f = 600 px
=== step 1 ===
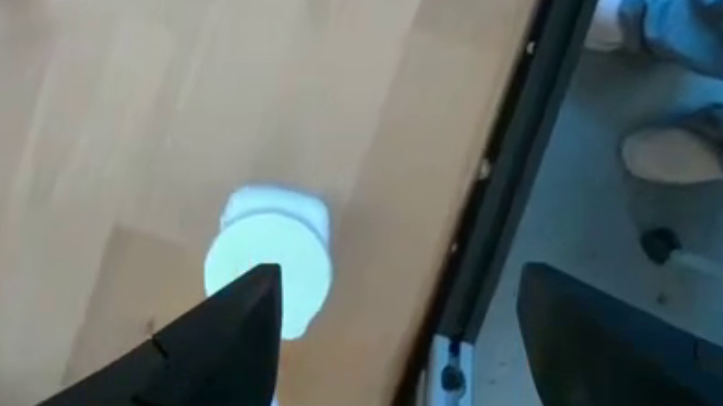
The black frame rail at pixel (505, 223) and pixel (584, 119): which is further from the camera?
pixel (584, 119)

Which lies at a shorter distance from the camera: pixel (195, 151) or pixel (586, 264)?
pixel (195, 151)

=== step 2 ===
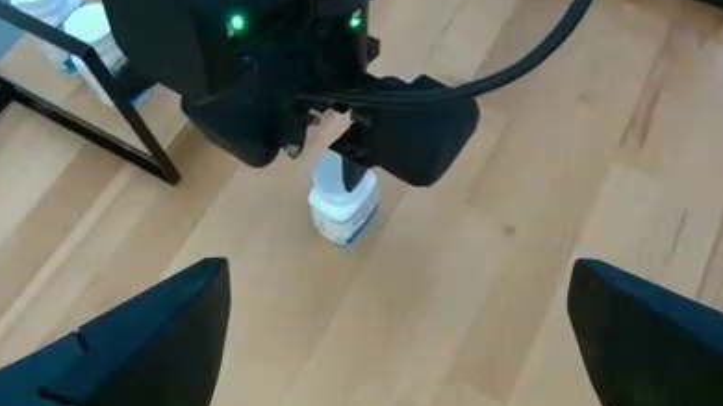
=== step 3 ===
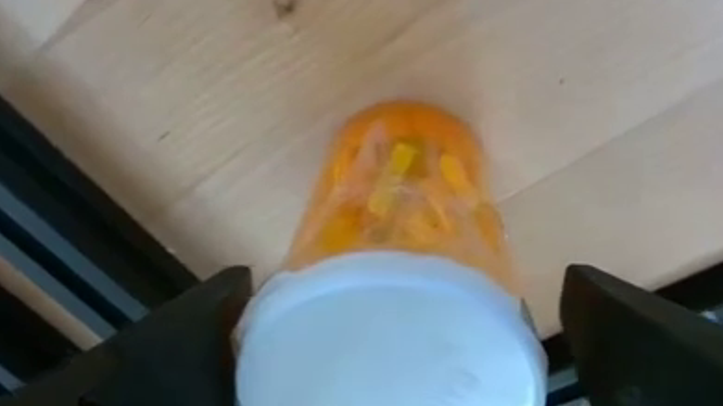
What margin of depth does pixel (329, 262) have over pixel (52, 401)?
about 2.1 centimetres

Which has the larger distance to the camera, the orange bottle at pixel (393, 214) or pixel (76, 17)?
pixel (76, 17)

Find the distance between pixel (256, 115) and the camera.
about 13.8 centimetres

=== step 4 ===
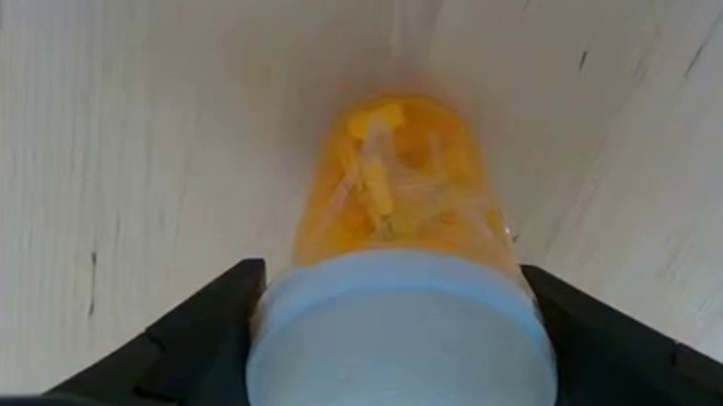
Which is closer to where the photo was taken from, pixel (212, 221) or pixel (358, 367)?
pixel (358, 367)

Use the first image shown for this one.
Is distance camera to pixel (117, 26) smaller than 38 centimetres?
yes

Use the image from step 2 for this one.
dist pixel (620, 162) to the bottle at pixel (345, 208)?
about 24.9 centimetres

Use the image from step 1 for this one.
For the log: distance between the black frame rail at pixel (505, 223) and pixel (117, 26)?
about 19.2 centimetres

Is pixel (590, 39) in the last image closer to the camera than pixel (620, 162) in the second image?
yes

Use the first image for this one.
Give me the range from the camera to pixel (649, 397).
about 6.6 centimetres

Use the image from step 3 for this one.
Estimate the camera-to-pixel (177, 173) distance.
about 14.9 centimetres

